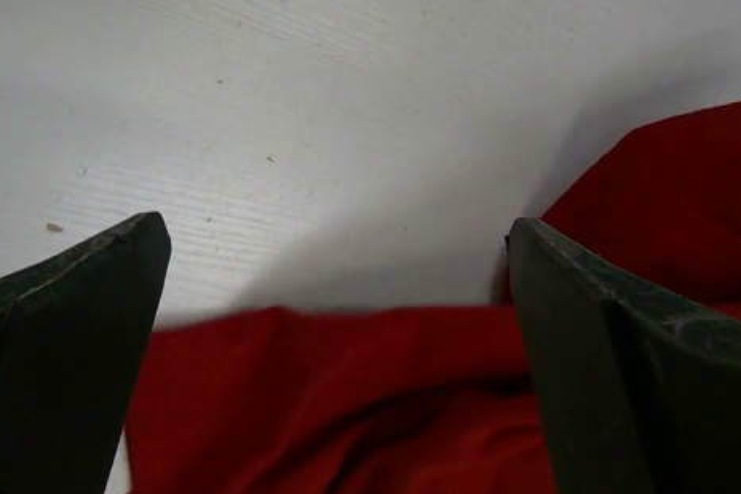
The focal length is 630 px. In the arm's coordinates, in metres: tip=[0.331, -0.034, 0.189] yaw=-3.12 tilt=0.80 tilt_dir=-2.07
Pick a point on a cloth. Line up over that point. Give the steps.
Cloth: pixel (278, 421)
Going straight down, the gripper lands at: (185, 128)
Error right in the image ~ 0.028 m
Error up in the image ~ -0.141 m
Image right, in the arm's axes = (cos(yaw), sin(yaw)) = (cos(-3.12), sin(-3.12)) = (-1.000, -0.022)
Image up, in the arm's axes = (-sin(yaw), cos(yaw)) = (0.022, -1.000)
Move = error right * image right + error up * image up = 0.028 * (-1.000, -0.022) + (-0.141) * (0.022, -1.000) = (-0.031, 0.140) m
Target = tip + move = (0.331, -0.034) + (-0.031, 0.140) = (0.300, 0.106) m
Distance to move = sqrt((-0.031)**2 + 0.140**2) = 0.143 m
Lined up already (within 0.02 m)? 0.143 >= 0.02, so no
